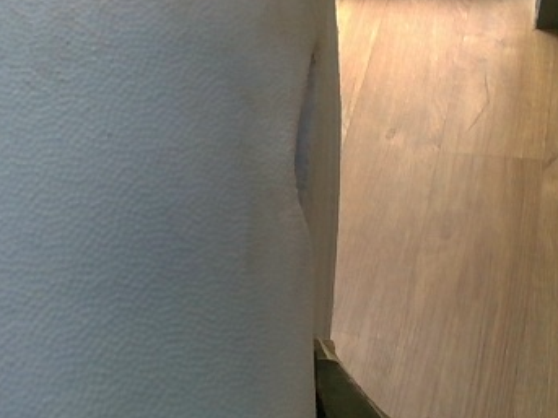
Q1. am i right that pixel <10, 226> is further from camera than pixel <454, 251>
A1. No.

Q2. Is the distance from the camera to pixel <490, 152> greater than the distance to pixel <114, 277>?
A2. Yes.

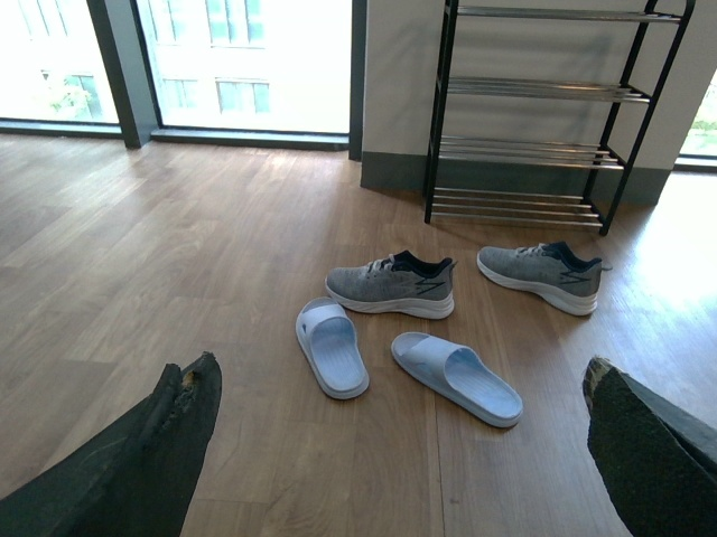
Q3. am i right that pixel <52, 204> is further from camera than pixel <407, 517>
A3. Yes.

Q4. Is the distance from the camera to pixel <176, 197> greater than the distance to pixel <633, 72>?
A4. Yes.

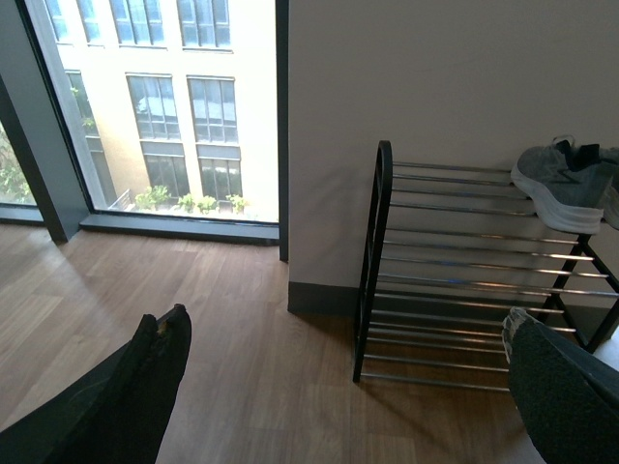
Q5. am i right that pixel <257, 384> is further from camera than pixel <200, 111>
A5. No.

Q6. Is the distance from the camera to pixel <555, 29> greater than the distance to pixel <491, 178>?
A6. No.

